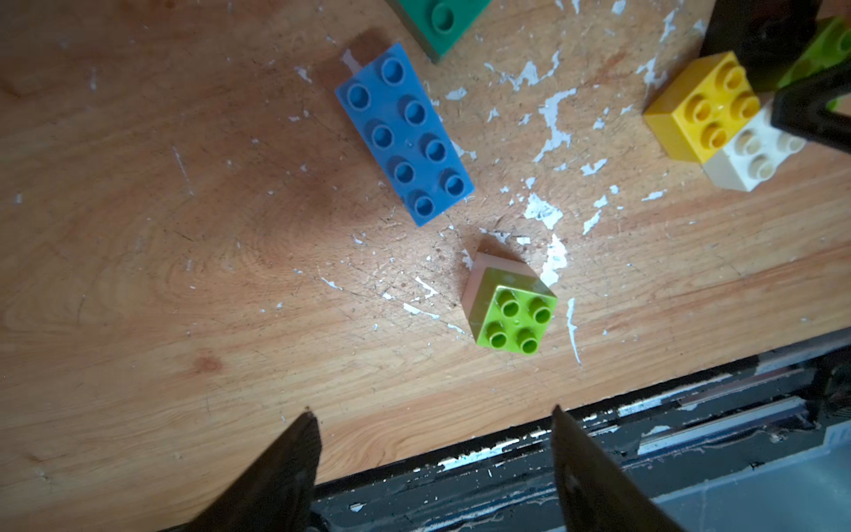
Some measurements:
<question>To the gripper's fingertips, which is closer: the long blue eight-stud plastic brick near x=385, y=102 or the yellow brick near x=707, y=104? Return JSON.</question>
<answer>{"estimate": "long blue eight-stud plastic brick"}</answer>
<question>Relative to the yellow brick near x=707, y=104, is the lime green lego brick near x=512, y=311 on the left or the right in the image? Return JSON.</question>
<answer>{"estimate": "left"}</answer>
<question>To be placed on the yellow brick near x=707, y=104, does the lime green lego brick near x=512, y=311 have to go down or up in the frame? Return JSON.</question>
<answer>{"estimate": "up"}</answer>
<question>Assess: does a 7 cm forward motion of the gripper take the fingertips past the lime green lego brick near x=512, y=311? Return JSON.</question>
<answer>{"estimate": true}</answer>
